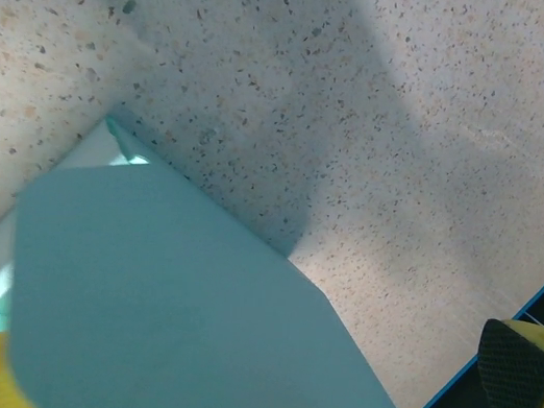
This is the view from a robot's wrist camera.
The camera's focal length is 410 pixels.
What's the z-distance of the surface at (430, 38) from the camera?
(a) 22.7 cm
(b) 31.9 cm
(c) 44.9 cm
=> (a) 22.7 cm
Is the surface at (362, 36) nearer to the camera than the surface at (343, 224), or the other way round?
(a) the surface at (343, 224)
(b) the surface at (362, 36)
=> (b) the surface at (362, 36)
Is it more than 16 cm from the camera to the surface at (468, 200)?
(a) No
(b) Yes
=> (b) Yes
